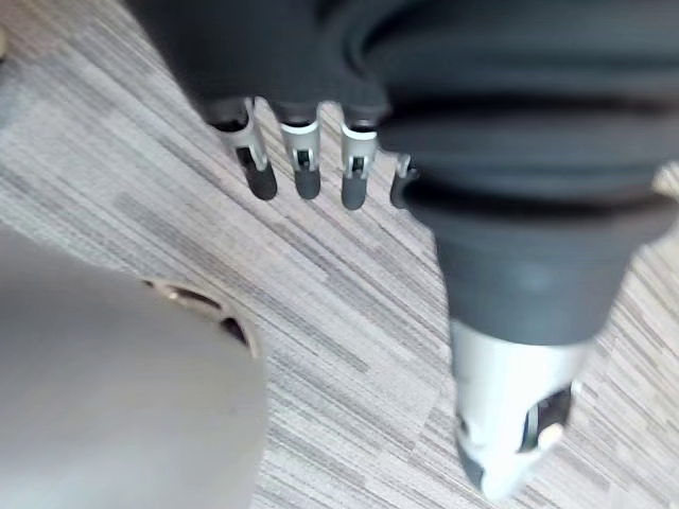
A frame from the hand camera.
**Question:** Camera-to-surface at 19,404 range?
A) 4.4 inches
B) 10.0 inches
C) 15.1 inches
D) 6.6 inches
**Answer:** A) 4.4 inches

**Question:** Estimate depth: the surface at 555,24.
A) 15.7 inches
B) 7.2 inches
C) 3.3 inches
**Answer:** C) 3.3 inches

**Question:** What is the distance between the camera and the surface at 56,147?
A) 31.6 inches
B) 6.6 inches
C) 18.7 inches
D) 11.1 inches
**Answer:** C) 18.7 inches

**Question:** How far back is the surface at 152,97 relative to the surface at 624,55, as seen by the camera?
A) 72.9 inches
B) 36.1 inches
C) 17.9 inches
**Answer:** C) 17.9 inches

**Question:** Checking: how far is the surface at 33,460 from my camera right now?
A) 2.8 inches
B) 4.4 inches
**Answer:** B) 4.4 inches

